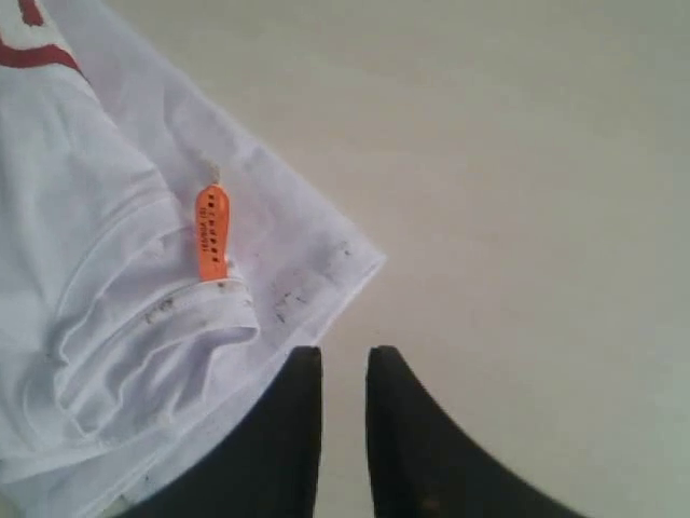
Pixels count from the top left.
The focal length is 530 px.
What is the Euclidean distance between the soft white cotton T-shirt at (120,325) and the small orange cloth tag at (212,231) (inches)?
2.6 in
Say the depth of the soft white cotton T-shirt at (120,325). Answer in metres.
0.273 m
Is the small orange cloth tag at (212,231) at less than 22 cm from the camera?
No
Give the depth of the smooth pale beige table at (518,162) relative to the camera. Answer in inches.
11.9 in
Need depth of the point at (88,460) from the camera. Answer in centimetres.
26.8 cm
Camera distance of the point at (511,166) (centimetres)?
30.3 cm
